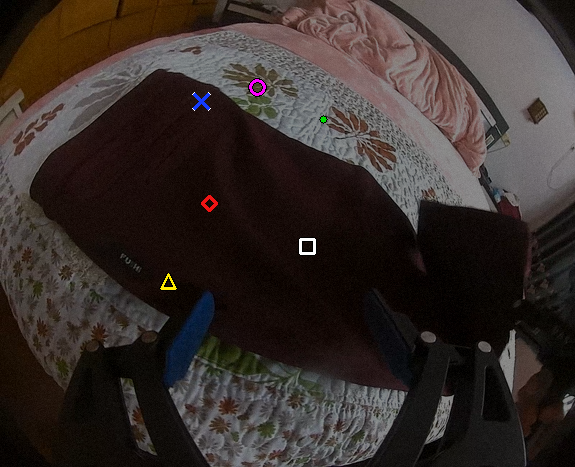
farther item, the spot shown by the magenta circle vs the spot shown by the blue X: The spot shown by the magenta circle.
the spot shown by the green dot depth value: 324 mm.
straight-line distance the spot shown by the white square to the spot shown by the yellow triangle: 108 mm.
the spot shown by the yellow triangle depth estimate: 116 mm.
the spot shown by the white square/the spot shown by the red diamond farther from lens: The spot shown by the white square.
